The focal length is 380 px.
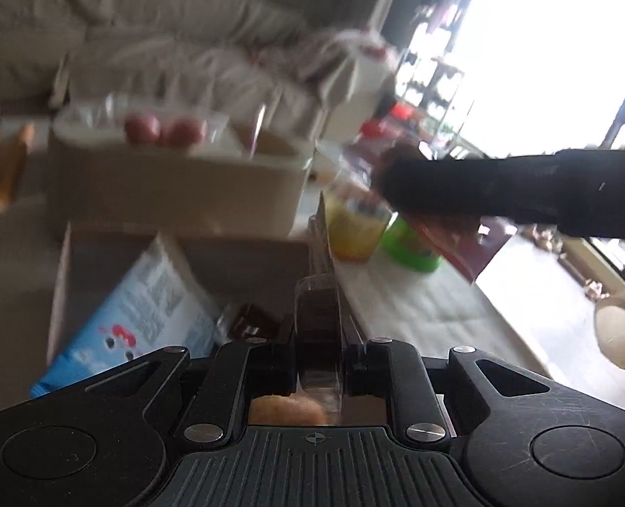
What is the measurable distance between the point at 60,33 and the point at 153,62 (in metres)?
0.559

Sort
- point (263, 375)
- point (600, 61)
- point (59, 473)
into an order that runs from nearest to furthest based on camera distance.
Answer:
point (59, 473) < point (263, 375) < point (600, 61)

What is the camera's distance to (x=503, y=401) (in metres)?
0.067

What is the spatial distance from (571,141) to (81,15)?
10.527 ft

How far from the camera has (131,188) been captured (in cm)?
25.8

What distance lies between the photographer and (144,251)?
229 mm

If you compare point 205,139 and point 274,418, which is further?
point 205,139

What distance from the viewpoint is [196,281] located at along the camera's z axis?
0.263 m

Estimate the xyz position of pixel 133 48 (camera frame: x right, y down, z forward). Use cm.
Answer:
(-68.8, -77.4, 116.1)

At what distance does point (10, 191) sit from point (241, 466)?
602 mm

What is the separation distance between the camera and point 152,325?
0.663 feet

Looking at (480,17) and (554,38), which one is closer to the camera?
(554,38)

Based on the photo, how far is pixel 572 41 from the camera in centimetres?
199.7

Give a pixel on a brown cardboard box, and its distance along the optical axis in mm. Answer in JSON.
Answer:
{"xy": [232, 247], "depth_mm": 272}

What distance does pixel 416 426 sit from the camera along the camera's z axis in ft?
0.211

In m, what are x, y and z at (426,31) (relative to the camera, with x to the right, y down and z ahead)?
(0.983, -1.887, 2.715)

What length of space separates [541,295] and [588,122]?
1.473 metres

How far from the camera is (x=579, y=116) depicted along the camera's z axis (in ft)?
7.043
